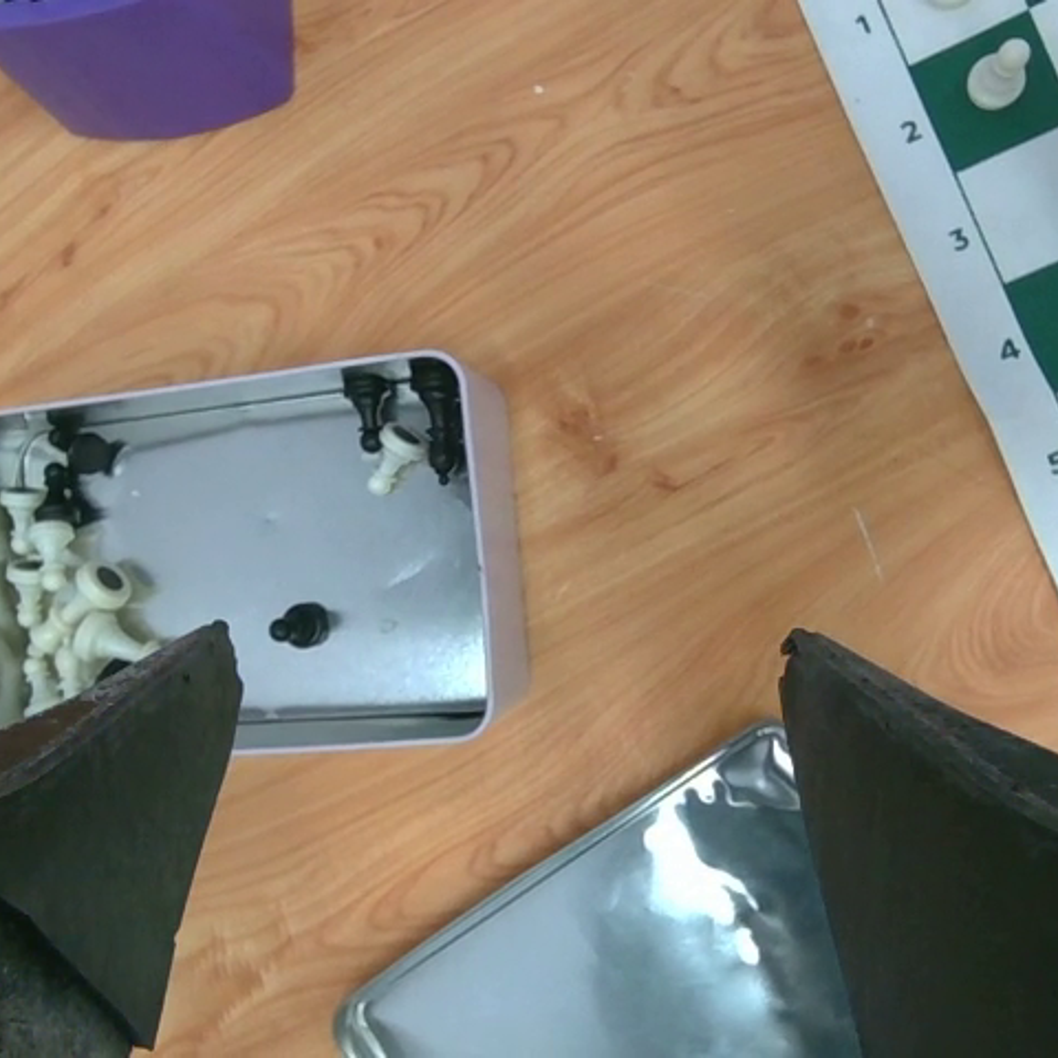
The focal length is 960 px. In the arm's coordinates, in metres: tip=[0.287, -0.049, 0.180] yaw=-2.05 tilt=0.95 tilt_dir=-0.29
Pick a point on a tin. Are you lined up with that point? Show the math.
Tin: pixel (503, 552)
Going straight down, the gripper lands at: (638, 609)
Offset right in the image ≈ -0.039 m
Offset up in the image ≈ 0.018 m
Image right, in the arm's axes = (cos(yaw), sin(yaw)) = (cos(-2.05), sin(-2.05)) = (-0.461, -0.887)
Image up, in the arm's axes = (-sin(yaw), cos(yaw)) = (0.887, -0.461)
Move = offset right × image right + offset up × image up = -0.039 × (-0.461, -0.887) + 0.018 × (0.887, -0.461) = (0.034, 0.026) m
Target = tip + move = (0.287, -0.049) + (0.034, 0.026) = (0.321, -0.023) m
Distance to move = √(0.034² + 0.026²) = 0.043 m
Lined up (within 0.02 m)? 0.043 ≥ 0.02, so no
